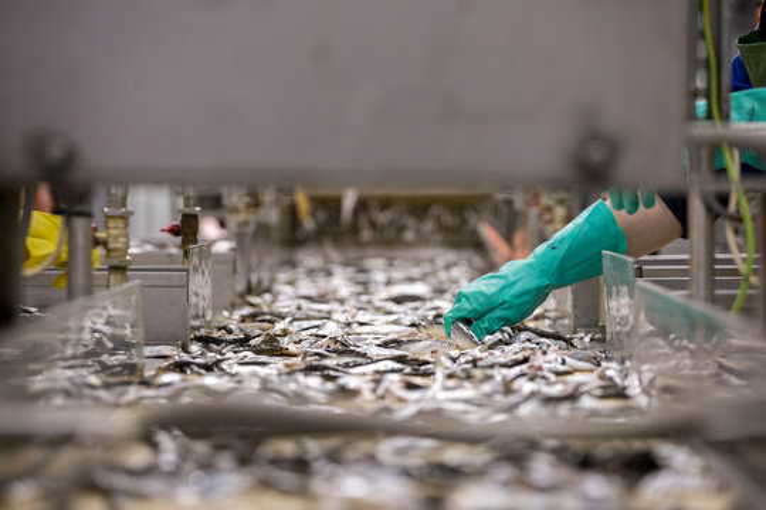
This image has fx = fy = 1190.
Which lies at the greater depth: the grey metal panel located at (152, 298) or the pipe located at (78, 241)?
the grey metal panel
The metal post located at (701, 228) is how far from the camera, in m?
1.65 metres
Estimate the distance from the camera to the surface at (152, 169). (Unit: m)
1.57 metres
Q: distance between the surface at (644, 57) and the metal post located at (701, 228), in m?
0.26 metres
